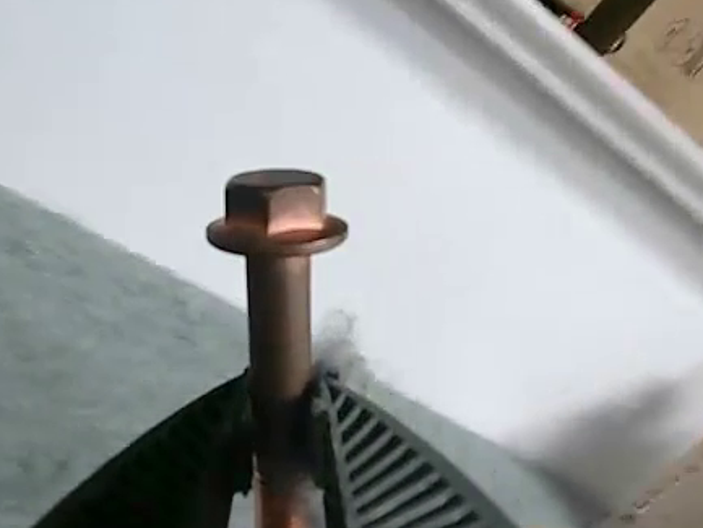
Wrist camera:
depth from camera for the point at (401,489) The point at (401,489) is at a depth of 93mm.
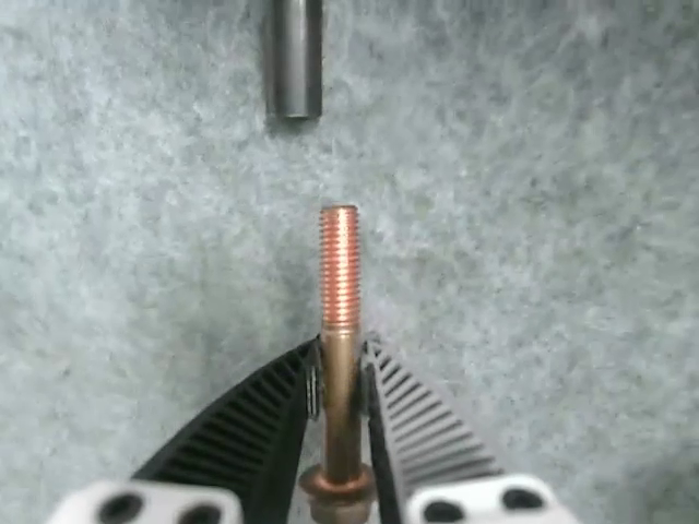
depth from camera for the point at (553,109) The point at (553,109) is at a depth of 141mm.
